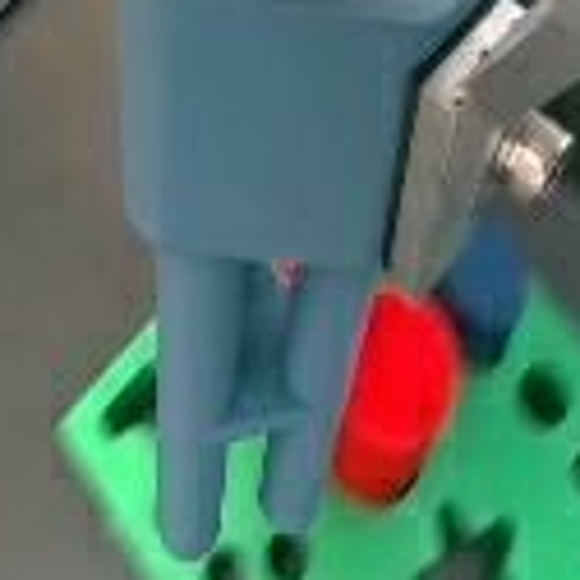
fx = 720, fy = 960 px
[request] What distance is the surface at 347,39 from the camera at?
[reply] 111 mm
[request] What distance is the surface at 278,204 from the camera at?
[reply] 132 mm
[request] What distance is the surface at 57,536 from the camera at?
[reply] 416 mm
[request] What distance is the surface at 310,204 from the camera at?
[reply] 132 mm
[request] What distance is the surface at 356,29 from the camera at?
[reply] 110 mm
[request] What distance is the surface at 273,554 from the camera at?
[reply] 393 mm
